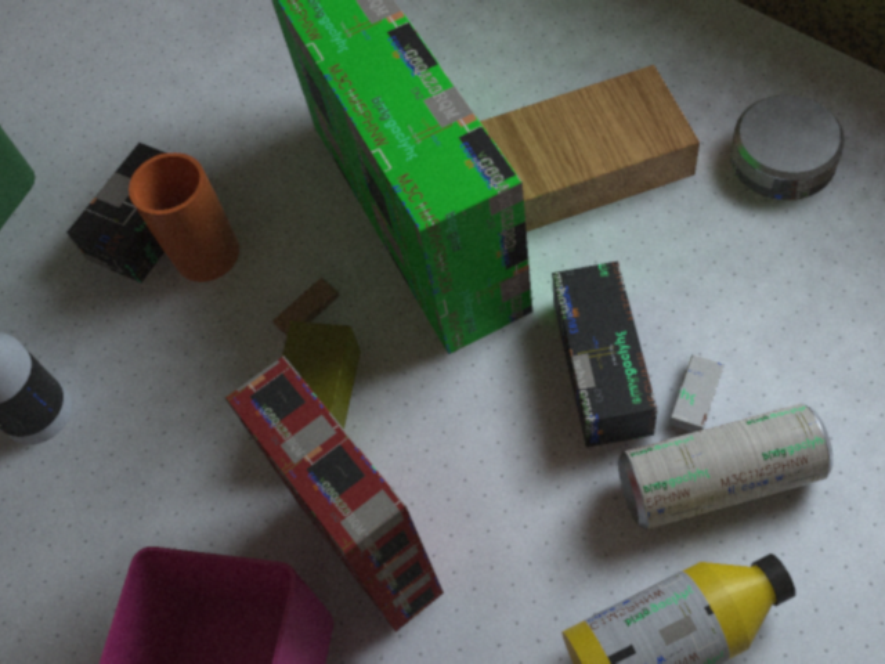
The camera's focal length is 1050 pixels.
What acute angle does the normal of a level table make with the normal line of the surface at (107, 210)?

0 degrees

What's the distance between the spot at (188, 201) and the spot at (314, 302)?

12 cm

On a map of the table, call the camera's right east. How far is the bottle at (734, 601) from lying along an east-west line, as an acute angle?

24 degrees

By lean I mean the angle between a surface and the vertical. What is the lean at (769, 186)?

0 degrees

